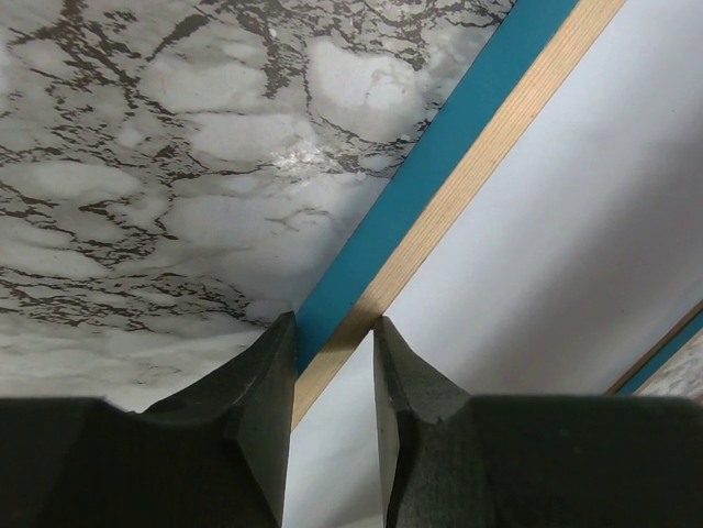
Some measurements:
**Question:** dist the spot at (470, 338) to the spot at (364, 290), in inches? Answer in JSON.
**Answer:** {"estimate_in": 4.1}

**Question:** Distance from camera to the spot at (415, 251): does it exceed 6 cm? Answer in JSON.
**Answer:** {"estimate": true}

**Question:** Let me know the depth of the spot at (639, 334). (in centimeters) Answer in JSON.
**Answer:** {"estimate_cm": 33.2}

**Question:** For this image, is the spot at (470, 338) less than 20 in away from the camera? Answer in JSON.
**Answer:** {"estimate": true}

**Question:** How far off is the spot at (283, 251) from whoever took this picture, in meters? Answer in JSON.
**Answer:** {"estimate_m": 0.136}

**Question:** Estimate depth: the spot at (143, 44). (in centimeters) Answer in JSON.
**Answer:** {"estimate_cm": 8.9}

